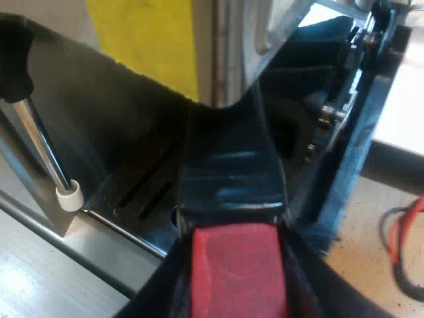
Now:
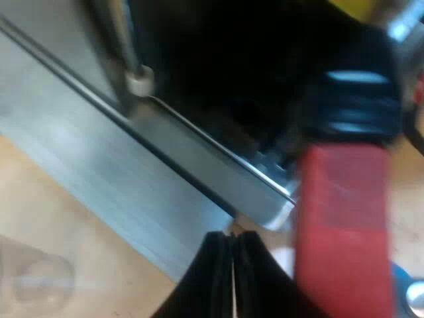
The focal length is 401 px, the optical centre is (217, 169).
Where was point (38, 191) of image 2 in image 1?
out of view
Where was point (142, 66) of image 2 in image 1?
[68, 179]
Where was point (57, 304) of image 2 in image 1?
out of view
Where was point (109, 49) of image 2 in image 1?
[32, 167]
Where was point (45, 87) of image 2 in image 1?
out of view
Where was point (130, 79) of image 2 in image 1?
[58, 194]
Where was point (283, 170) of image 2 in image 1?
hidden
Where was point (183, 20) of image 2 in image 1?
[112, 135]
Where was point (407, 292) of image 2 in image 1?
out of view
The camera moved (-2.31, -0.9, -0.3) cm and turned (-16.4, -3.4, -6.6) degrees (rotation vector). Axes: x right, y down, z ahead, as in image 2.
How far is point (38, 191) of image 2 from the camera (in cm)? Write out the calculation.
Same point in image 1: out of view, so can't triangulate
Depth by eye: about 29.8 cm
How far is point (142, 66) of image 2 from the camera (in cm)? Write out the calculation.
Same point in image 1: (68, 179)
Lens distortion: small
Corrected for the turn = (68, 179) rotated by (16.4, 3.4, 6.6) degrees = (96, 46)
Disparity in x = 96 - 142 = -46 px
Pixels from centre = 96 - 217 = -121 px
Depth = (focal length * move right - pixels from centre * move ahead) / disparity = (401 * (-2.31) - (-121) * (-0.3)) / (-46) = (-926.31 - 36.3) / (-46) = -962.61 / (-46) = 20.9 cm
